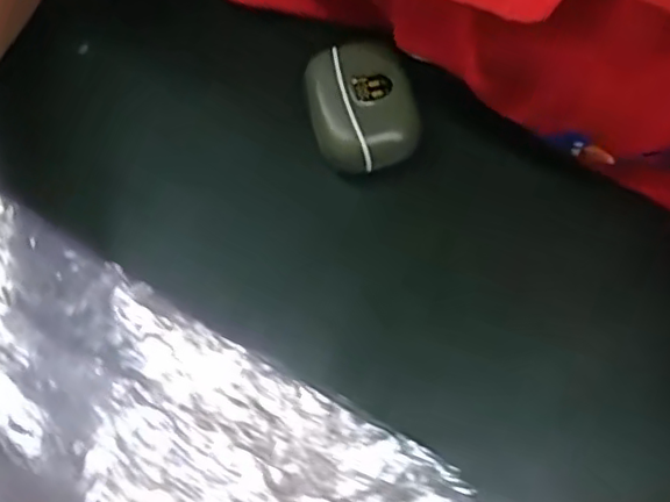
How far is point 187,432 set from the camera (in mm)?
281

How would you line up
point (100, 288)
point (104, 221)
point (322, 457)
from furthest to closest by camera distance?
1. point (104, 221)
2. point (100, 288)
3. point (322, 457)

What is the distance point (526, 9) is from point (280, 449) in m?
0.181

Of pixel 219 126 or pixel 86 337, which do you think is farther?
pixel 219 126

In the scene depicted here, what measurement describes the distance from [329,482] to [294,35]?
0.225m

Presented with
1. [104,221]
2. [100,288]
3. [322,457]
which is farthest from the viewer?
[104,221]

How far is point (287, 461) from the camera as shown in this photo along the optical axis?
0.275 meters

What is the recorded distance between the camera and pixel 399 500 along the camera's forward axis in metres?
0.271

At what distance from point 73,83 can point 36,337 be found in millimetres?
128

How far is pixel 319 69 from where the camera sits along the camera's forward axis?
0.312 meters

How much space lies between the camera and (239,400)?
11.24 inches

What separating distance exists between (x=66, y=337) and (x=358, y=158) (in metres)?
0.146

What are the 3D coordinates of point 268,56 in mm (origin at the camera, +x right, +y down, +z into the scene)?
(-35, -102, 370)

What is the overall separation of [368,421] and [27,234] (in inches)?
6.86

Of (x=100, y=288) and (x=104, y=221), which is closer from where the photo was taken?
(x=100, y=288)

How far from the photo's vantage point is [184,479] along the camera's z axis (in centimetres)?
27.4

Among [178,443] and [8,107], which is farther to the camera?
[8,107]

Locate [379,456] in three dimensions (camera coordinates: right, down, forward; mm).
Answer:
(17, 80, 276)

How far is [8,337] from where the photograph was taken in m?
0.300

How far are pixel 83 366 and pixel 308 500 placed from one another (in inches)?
4.26

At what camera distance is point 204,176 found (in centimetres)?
36.6

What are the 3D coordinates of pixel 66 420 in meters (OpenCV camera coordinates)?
(-0.109, 0.069, 0.288)

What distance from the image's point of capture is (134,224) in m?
0.353
